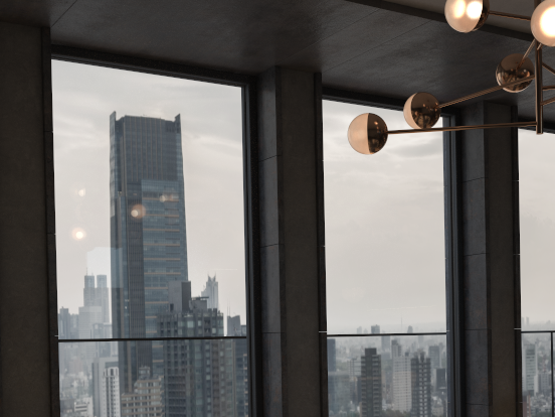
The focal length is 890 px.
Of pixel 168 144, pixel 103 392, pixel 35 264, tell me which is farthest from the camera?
pixel 168 144

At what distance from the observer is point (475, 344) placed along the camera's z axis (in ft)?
23.1

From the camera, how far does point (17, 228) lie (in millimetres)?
5200

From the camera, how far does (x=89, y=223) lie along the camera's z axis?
5.71m

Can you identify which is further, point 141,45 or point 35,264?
point 141,45

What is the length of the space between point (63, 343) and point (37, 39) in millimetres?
1809

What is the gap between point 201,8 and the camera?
5.21 metres

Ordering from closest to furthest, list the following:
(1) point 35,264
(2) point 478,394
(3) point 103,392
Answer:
(1) point 35,264
(3) point 103,392
(2) point 478,394

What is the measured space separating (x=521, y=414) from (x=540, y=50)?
12.5ft

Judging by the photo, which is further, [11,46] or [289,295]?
[289,295]

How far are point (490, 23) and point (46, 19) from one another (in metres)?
2.64

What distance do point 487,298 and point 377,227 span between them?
3.46ft

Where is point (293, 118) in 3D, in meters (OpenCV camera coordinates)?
(0.11, -0.61, 6.30)

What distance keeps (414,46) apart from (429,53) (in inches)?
7.5

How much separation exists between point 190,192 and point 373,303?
1698mm

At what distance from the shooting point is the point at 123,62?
19.5 feet

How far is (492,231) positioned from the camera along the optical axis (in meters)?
7.15

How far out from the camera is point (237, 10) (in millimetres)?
5246

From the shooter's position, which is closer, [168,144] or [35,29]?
[35,29]

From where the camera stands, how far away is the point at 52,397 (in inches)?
201

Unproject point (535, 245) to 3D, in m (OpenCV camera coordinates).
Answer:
(2.24, 0.32, 7.76)

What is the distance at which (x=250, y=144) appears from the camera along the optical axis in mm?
6361

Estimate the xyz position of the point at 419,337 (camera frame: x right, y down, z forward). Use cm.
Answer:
(113, 102, 697)
